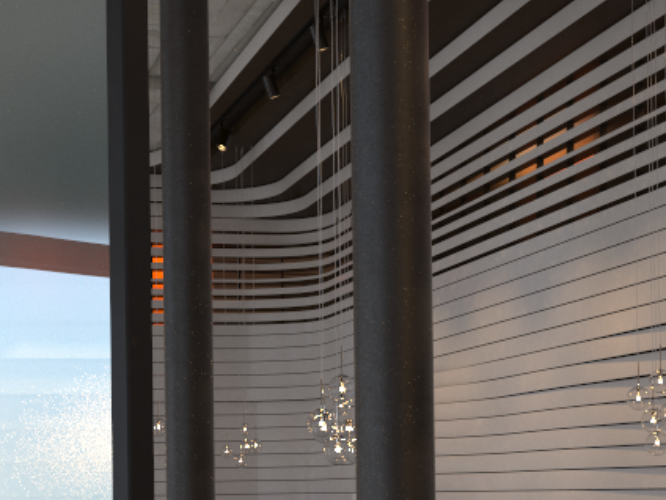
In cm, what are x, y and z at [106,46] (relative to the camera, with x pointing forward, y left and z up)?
(183, 29, 25)

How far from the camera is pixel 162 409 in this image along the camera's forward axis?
1874 centimetres

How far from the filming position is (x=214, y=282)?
1910 centimetres

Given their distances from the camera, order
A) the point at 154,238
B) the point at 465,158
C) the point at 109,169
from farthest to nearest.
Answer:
1. the point at 154,238
2. the point at 465,158
3. the point at 109,169

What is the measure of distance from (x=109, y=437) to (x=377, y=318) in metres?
4.70

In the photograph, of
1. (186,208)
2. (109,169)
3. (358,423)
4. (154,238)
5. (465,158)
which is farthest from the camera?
(154,238)

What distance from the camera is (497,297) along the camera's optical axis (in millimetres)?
13430

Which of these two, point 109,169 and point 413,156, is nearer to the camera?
point 109,169

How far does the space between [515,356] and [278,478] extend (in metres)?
6.41

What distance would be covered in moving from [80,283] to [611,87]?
10381 millimetres

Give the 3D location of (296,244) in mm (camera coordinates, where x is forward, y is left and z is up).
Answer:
(19399, 507, 58)

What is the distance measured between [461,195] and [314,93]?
1.97 m

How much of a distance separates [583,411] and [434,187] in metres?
4.30

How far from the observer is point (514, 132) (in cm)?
1361

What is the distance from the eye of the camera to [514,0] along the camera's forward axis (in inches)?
469

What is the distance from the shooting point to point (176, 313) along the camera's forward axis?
34.9ft

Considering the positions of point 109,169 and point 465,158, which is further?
point 465,158

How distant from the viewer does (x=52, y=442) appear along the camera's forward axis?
5.86 ft

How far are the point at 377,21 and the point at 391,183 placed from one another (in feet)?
2.47

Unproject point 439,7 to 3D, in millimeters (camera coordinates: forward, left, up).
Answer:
(12346, -914, 2044)

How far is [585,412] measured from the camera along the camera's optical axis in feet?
38.4

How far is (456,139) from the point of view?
48.7ft

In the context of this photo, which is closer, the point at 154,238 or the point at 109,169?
the point at 109,169
